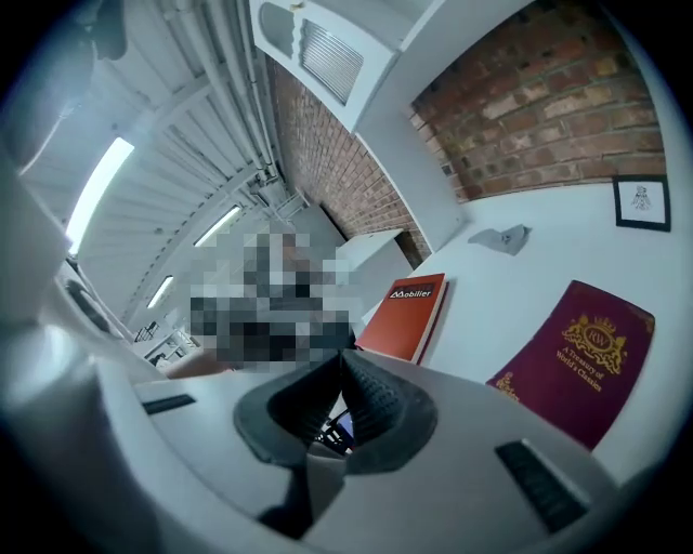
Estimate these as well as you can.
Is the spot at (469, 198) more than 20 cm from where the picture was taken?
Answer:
Yep
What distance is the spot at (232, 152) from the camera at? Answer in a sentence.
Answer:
From where the picture was taken, the spot at (232, 152) is about 185.5 cm away.
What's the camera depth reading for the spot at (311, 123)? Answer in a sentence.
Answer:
Along the camera's viewing axis, the spot at (311, 123) is 106.3 cm out.
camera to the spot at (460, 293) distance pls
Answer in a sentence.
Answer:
The spot at (460, 293) sits 34.8 cm from the camera.
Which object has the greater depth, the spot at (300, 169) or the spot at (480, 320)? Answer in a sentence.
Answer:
Between the spot at (300, 169) and the spot at (480, 320), the more distant from the lens is the spot at (300, 169).
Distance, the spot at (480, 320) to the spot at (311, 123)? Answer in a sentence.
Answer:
The spot at (480, 320) and the spot at (311, 123) sit about 162.9 cm from each other.
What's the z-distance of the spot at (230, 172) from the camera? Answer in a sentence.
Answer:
Seen from the camera, the spot at (230, 172) lies at a depth of 224.8 cm.
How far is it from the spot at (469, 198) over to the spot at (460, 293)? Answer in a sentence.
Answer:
Measured point to point, the spot at (469, 198) and the spot at (460, 293) are 49.7 cm apart.
